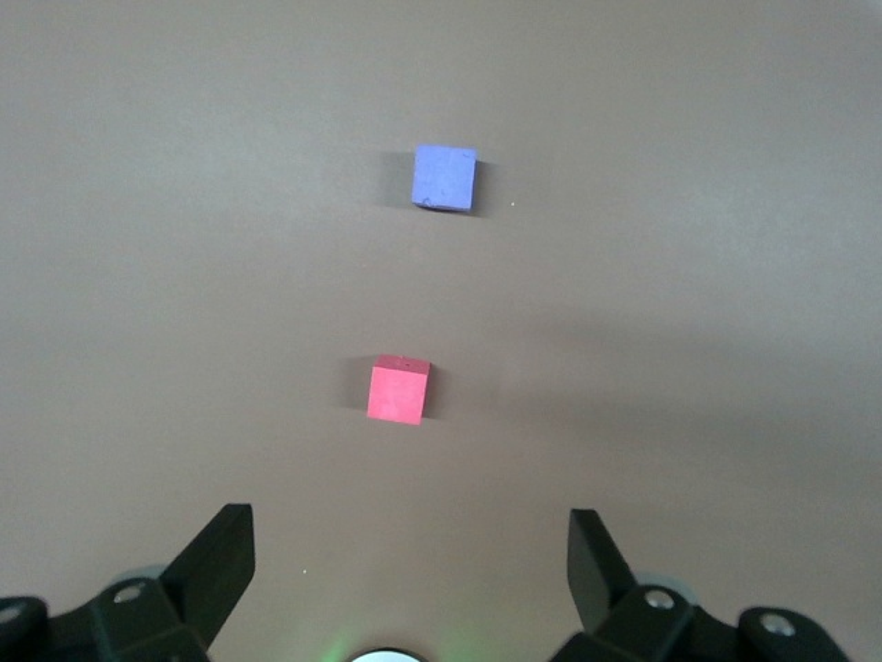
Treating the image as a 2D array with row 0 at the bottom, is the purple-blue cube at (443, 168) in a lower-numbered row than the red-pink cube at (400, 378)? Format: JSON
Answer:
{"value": "no"}
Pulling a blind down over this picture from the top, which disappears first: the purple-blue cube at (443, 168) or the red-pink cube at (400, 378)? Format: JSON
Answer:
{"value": "the purple-blue cube"}
